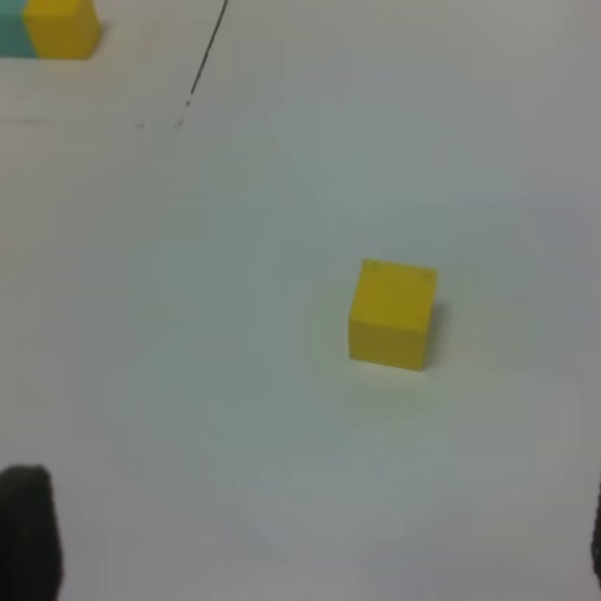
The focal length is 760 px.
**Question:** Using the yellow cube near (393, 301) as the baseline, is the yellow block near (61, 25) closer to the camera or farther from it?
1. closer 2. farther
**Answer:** 2

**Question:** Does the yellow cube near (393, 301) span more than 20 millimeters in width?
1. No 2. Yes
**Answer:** 2

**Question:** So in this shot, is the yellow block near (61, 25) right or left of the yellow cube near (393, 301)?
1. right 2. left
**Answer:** 2

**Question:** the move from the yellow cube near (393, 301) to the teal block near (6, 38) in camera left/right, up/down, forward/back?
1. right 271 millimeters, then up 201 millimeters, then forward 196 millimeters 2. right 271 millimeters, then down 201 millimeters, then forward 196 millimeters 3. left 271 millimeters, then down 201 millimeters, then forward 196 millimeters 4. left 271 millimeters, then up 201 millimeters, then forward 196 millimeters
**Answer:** 4

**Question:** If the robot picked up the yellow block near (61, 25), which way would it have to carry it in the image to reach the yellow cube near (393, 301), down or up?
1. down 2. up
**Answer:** 1

